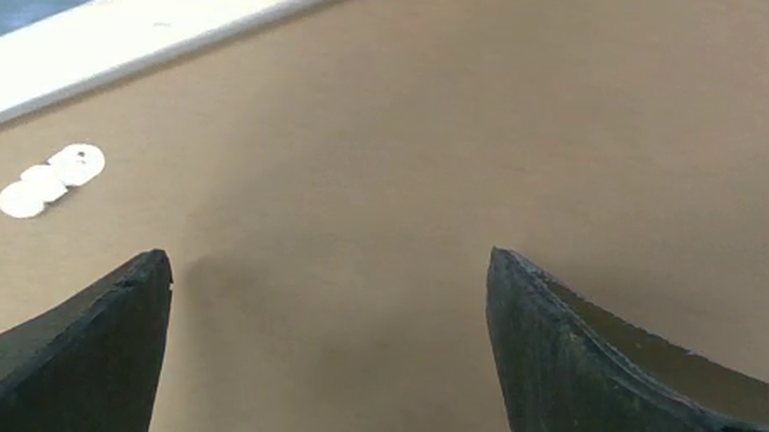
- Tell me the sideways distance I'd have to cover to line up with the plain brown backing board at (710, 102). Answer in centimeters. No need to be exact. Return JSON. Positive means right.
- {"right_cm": 8}
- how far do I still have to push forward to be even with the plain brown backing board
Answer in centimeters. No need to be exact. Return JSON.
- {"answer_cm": 3}
